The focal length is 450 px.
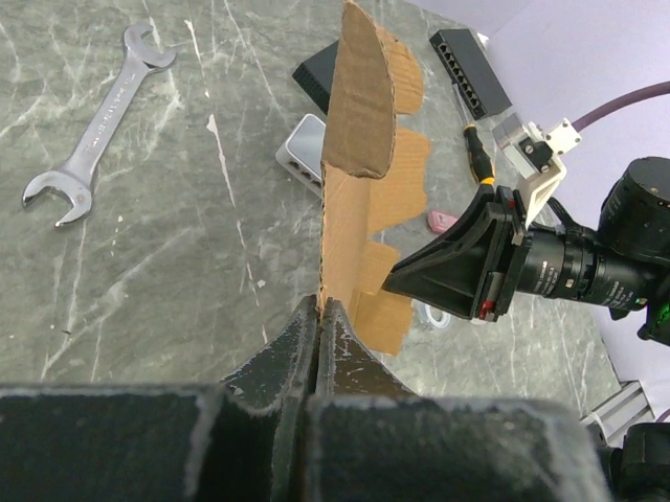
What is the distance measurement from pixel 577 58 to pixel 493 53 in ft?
0.575

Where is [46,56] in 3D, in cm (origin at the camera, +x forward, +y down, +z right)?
(37.3, -16.0, -23.7)

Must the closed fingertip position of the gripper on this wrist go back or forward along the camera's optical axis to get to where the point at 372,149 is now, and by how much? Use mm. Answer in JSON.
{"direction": "back", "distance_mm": 23}

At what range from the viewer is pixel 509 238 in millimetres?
327

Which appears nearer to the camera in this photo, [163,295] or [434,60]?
[163,295]

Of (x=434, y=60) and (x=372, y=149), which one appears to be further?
(x=434, y=60)

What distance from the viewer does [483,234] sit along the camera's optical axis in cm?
33.3

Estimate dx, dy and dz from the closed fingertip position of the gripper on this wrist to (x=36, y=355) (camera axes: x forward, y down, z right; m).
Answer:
(0.149, 0.050, -0.194)

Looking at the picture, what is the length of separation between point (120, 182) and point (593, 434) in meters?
0.670

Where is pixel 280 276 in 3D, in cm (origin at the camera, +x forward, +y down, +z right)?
(42.5, 2.4, -5.1)

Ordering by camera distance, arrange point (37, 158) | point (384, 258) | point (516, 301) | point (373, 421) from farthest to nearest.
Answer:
point (516, 301)
point (37, 158)
point (384, 258)
point (373, 421)

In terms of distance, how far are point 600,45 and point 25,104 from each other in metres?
0.840

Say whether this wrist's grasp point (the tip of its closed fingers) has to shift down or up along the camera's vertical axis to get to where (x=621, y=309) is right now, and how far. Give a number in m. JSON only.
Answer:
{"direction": "down", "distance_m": 0.027}

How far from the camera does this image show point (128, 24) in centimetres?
42.8

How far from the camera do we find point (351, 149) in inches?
5.11

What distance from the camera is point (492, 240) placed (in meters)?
0.332

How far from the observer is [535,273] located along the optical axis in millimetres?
342

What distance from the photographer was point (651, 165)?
303 mm

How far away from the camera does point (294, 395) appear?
7.3 centimetres

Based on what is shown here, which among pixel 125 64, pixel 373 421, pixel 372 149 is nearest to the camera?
pixel 373 421

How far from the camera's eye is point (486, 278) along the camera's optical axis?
0.347 meters

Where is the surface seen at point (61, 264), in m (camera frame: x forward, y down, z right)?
(0.325, 0.009, -0.196)

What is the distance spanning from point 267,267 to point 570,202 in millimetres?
643

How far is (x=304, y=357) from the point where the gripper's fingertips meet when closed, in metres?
0.056

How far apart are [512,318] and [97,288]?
50.4cm

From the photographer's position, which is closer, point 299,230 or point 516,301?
point 299,230

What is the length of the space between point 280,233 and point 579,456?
419mm
